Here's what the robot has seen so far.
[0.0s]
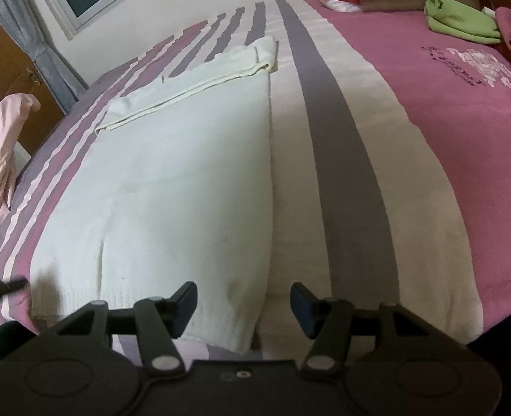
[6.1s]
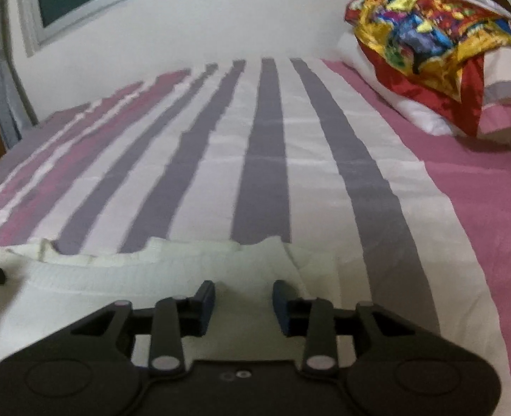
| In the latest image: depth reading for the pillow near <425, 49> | 28.5 cm |
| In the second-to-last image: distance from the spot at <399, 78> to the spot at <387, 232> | 24.2 cm |
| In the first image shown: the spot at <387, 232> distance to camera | 16.8 cm |
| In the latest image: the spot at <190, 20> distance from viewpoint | 79.6 cm |
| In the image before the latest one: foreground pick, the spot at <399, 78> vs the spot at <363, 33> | the spot at <399, 78> |
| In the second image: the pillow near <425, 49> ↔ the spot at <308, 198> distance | 32.3 cm |
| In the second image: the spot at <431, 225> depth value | 19.5 cm |
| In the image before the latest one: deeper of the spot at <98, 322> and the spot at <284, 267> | the spot at <284, 267> |
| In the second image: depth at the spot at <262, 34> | 83.5 cm |
